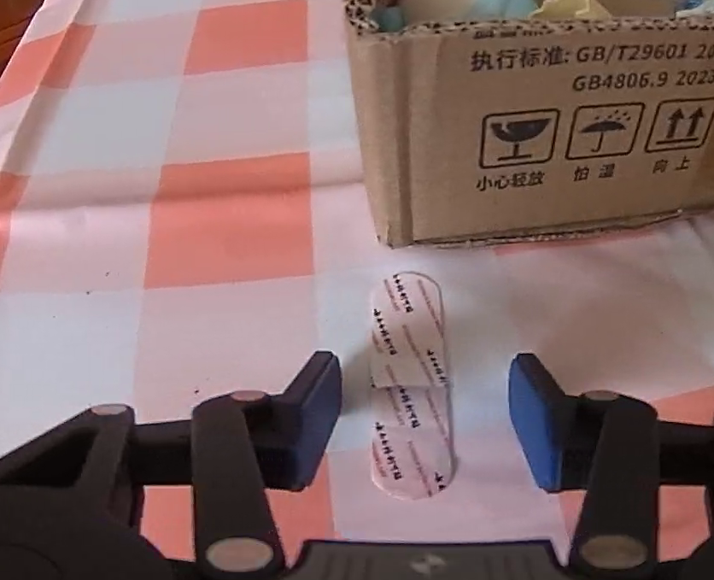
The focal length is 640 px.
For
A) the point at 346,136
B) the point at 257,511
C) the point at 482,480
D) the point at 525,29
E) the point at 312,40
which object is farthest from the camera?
the point at 312,40

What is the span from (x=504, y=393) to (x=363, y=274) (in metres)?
0.056

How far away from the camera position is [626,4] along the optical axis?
0.238 meters

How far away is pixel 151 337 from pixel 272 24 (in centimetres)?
16.9

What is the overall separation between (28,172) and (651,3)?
273 millimetres

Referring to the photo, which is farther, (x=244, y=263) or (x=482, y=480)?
(x=244, y=263)

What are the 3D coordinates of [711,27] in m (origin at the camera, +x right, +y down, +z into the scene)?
(0.087, -0.063, 0.129)

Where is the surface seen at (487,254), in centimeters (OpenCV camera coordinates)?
(4.0, -1.1, 19.5)

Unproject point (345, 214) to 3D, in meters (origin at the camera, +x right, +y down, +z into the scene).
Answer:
(-0.004, -0.025, 0.208)

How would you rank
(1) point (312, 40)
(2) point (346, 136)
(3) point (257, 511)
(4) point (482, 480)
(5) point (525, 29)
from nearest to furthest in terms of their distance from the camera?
(3) point (257, 511) → (5) point (525, 29) → (4) point (482, 480) → (2) point (346, 136) → (1) point (312, 40)

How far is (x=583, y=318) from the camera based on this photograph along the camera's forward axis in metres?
0.180

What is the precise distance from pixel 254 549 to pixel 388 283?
0.434 ft

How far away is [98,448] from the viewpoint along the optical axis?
0.293 ft

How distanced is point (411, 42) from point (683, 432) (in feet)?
0.320

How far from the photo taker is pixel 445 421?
0.544 ft

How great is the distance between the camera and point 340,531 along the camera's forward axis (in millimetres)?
151

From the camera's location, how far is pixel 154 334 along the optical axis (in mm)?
187

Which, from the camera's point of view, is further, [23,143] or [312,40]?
[312,40]

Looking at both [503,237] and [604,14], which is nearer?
[604,14]

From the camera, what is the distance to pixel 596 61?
0.138m

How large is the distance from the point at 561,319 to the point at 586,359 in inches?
0.58

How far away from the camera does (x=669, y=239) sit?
0.630 feet

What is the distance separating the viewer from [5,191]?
22.0cm
